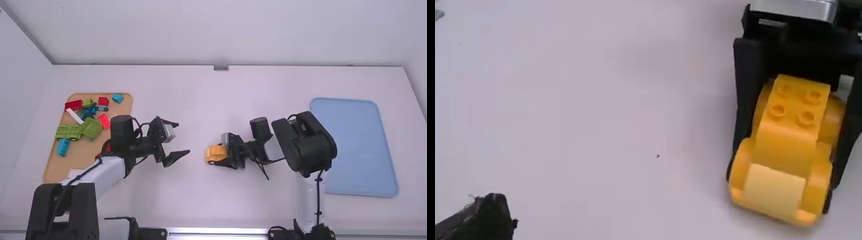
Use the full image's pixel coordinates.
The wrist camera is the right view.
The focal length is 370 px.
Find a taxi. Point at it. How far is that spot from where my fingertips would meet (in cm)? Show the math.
Where the fingertips would meet: at (689, 216), depth ≈ 9.5 cm
Taxi: at (790, 147), depth ≈ 20.3 cm
Forward = object depth − fingertip depth = 20.3 − 9.5 = 10.8 cm
Right of the fingertips ≈ 5.6 cm
Down from the fingertips ≈ 0.1 cm
Distance = √(forward² + right² + down²) = √(10.8² + 5.6² + 0.1²) = 12.2 cm
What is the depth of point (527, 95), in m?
0.315
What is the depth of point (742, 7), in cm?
37.9
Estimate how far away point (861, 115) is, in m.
0.213
